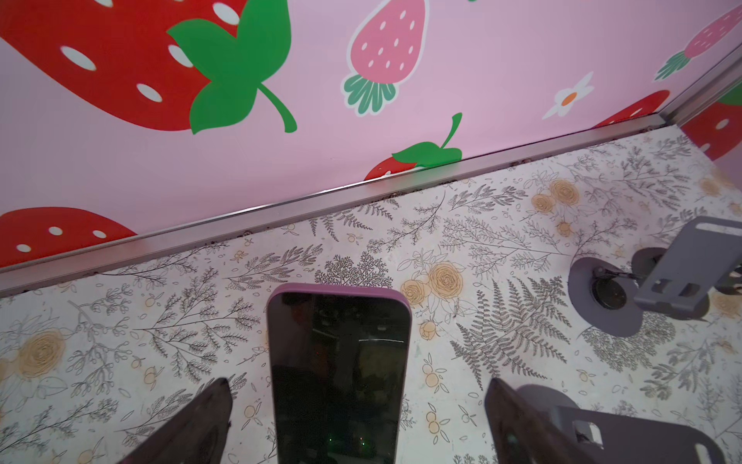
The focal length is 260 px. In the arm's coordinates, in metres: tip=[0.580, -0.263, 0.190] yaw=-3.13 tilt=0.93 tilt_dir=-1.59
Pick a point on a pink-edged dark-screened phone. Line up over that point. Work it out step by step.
Pink-edged dark-screened phone: pixel (338, 331)
Where the gripper would land: (354, 390)
Offset right in the picture: about -0.008 m
Offset up in the picture: about 0.024 m
Picture right, in the arm's axes = (cos(yaw), sin(yaw)) = (cos(-3.13), sin(-3.13)) = (-1.000, -0.012)
Picture up, in the arm's axes = (-sin(yaw), cos(yaw)) = (0.012, -1.000)
Move = offset right * picture right + offset up * picture up = -0.008 * (-1.000, -0.012) + 0.024 * (0.012, -1.000) = (0.008, -0.024) m
Target = tip + move = (0.580, -0.263) + (0.008, -0.024) = (0.588, -0.287) m
Distance to move = sqrt(0.008^2 + (-0.024)^2) = 0.025 m
Already lined up (within 0.02 m)? 0.025 >= 0.02, so no
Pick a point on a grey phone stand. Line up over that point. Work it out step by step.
Grey phone stand: pixel (606, 303)
Where the gripper would land: (354, 390)
Offset right in the picture: about 0.284 m
Offset up in the picture: about 0.074 m
Picture right, in the arm's axes = (cos(yaw), sin(yaw)) = (cos(-3.13), sin(-3.13)) = (-1.000, -0.012)
Picture up, in the arm's axes = (-sin(yaw), cos(yaw)) = (0.012, -1.000)
Move = offset right * picture right + offset up * picture up = 0.284 * (-1.000, -0.012) + 0.074 * (0.012, -1.000) = (-0.283, -0.077) m
Target = tip + move = (0.580, -0.263) + (-0.283, -0.077) = (0.297, -0.340) m
Distance to move = sqrt((-0.283)^2 + (-0.077)^2) = 0.293 m
Already lined up (within 0.02 m)? 0.293 >= 0.02, so no
